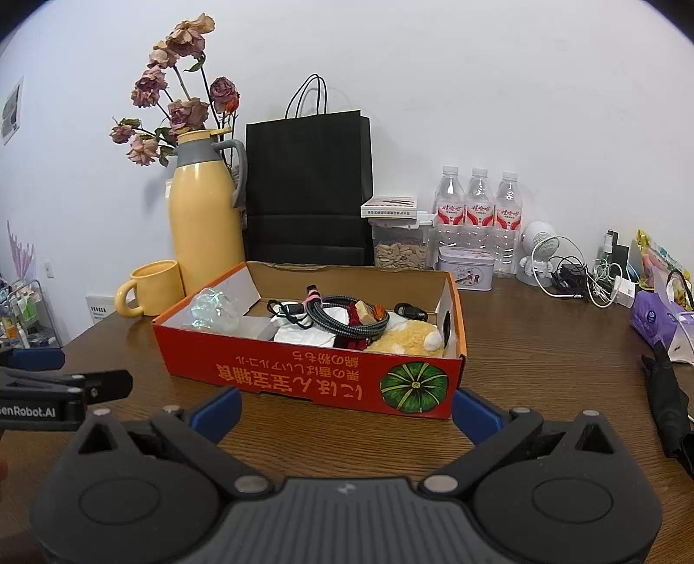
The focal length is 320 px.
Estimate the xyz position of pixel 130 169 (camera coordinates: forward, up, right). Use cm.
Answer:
(77.3, 45.3, -68.8)

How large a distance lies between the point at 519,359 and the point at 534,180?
446 millimetres

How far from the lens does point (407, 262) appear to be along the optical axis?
585 mm

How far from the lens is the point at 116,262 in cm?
93.4

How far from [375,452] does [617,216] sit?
0.76 meters

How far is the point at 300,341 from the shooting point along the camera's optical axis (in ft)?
1.04

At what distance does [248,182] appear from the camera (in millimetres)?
617

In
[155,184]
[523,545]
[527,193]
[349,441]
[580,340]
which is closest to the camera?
[523,545]

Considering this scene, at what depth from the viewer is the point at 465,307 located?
0.51 m

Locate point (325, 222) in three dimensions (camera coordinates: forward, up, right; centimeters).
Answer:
(60.6, 17.4, -4.3)

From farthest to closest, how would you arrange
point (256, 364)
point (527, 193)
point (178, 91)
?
point (178, 91)
point (527, 193)
point (256, 364)

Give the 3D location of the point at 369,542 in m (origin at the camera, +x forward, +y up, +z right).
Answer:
(0.041, -0.036, 0.003)

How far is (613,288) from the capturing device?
0.51m

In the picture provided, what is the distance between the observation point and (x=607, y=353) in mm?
354

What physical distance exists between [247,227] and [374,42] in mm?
510

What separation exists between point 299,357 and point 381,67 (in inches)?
24.94

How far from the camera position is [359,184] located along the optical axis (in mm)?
556

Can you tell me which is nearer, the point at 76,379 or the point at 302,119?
the point at 76,379

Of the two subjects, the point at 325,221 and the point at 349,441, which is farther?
the point at 325,221

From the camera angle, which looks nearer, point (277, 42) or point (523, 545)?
point (523, 545)

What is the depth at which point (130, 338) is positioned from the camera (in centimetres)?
43.2

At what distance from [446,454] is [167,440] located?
23.6 cm

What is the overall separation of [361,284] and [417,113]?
409mm
